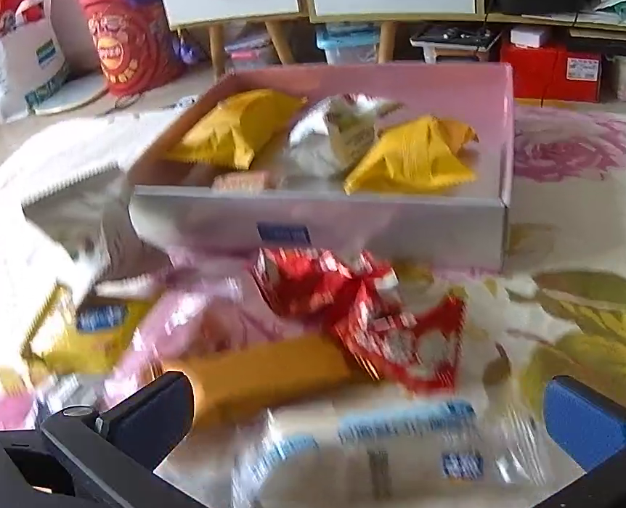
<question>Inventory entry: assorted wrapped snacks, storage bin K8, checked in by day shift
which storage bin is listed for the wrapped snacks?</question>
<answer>They're listed in storage bin K8.</answer>
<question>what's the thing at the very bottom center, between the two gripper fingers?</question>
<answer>a snack in a clear and white wrapper</answer>
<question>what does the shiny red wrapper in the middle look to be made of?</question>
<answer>It looks like thin metallic foil or plastic film.</answer>
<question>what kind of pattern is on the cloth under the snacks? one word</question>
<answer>Floral</answer>
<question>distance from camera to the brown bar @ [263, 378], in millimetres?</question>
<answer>238</answer>
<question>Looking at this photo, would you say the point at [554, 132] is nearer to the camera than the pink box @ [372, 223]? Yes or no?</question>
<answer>no</answer>
